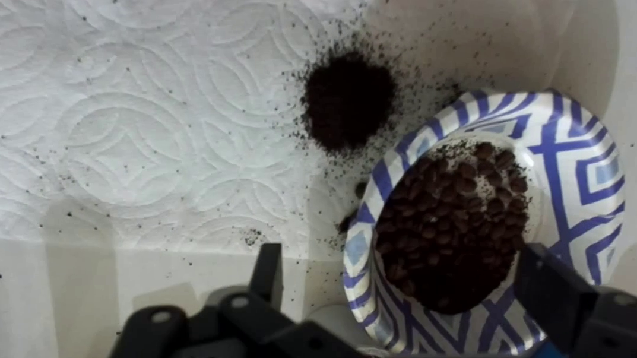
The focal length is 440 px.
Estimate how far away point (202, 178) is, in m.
0.20
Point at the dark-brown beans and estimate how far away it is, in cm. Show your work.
Location: (443, 220)
Edges: (416, 300), (492, 145)
Size in pixels = √((492 − 416)² + (300 − 145)²) = 173 px
Real size ≈ 9.2 cm
Depth = focal length × real size / size in pixels = 440 × 9.2 / 173 = 23.4 cm
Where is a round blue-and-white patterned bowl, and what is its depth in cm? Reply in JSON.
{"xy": [585, 177], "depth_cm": 21.6}
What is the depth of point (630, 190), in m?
0.27
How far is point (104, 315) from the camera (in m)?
0.22
